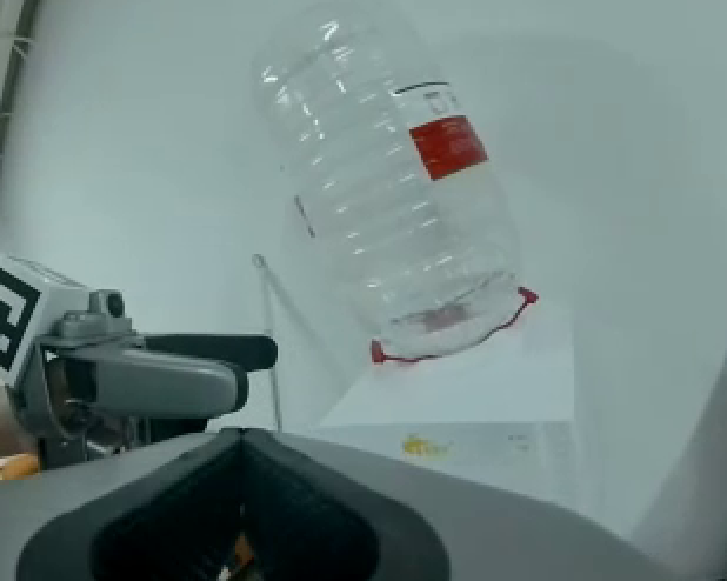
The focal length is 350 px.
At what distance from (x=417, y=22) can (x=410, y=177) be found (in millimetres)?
343

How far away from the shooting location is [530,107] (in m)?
0.49

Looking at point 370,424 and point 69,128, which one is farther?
point 69,128

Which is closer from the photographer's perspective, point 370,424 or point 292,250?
point 370,424

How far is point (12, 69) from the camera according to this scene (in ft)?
3.77

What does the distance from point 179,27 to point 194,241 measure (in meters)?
0.59

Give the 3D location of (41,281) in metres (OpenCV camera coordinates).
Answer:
(-0.173, -0.002, 0.141)

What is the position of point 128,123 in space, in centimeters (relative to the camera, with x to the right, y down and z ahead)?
(-71.7, -53.9, 87.6)

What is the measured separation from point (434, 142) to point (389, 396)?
11.65 inches

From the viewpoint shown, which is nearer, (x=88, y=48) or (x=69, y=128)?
(x=88, y=48)

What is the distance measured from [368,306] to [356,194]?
0.499 feet

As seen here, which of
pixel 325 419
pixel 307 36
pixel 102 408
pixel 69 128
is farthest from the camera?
pixel 69 128

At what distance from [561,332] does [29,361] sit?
0.52 m

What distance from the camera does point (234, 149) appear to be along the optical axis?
74.5 cm

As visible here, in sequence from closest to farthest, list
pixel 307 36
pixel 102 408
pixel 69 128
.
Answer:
pixel 102 408 < pixel 307 36 < pixel 69 128

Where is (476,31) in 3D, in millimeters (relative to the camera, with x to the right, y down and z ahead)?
(196, -379, 481)

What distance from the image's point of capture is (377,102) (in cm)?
35.1

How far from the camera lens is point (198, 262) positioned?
0.92 meters

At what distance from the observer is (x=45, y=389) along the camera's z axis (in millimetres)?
134

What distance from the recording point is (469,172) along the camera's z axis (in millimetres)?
377

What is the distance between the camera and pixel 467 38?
0.49 meters

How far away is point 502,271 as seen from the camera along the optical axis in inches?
16.41

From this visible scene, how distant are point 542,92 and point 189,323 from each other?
1066mm
